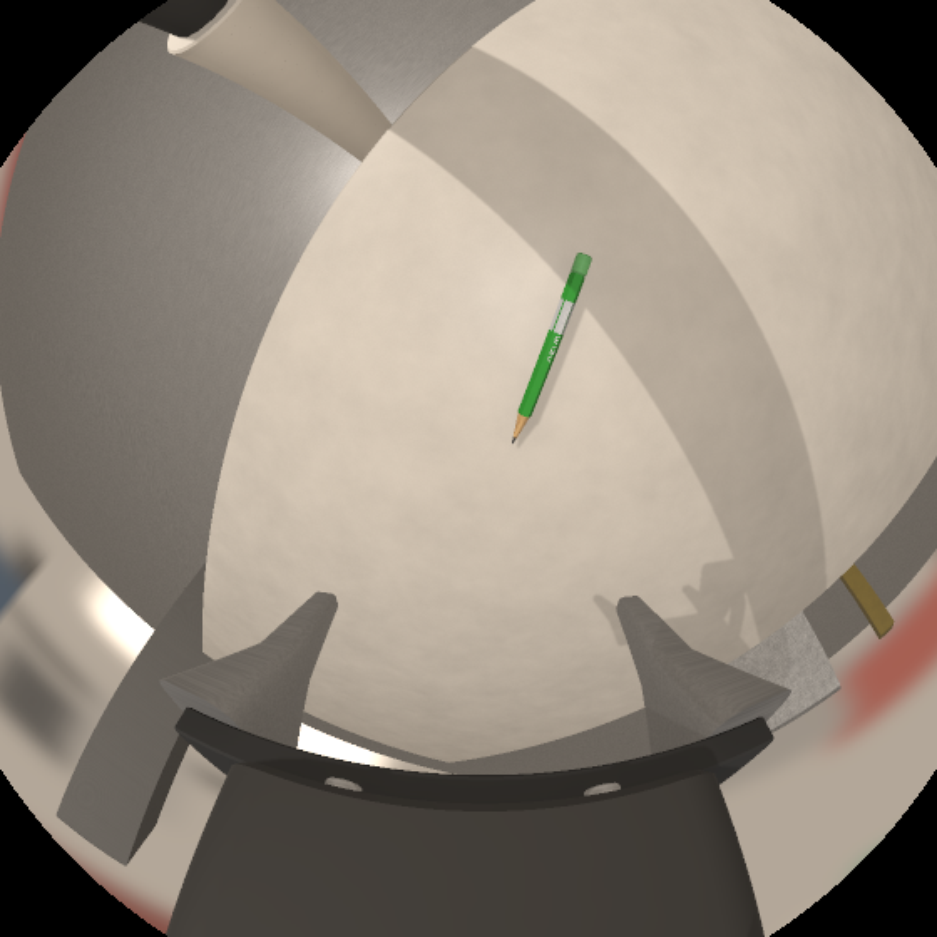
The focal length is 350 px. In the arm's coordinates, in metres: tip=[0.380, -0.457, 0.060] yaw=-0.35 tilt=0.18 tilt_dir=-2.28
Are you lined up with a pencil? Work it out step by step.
Pencil: at (552, 340)
Spot straight below the gripper: (494, 410)
Error right in the image ~ 0.031 m
Error up in the image ~ 0.045 m
Image right, in the arm's axes = (cos(yaw), sin(yaw)) = (cos(-0.35), sin(-0.35)) = (0.939, -0.343)
Image up, in the arm's axes = (-sin(yaw), cos(yaw)) = (0.343, 0.939)
Move = error right * image right + error up * image up = 0.031 * (0.939, -0.343) + 0.045 * (0.343, 0.939) = (0.045, 0.032) m
Target = tip + move = (0.380, -0.457) + (0.045, 0.032) = (0.425, -0.425) m
Distance to move = sqrt(0.045**2 + 0.032**2) = 0.055 m
Lined up (within 0.02 m)? 0.055 >= 0.02, so no
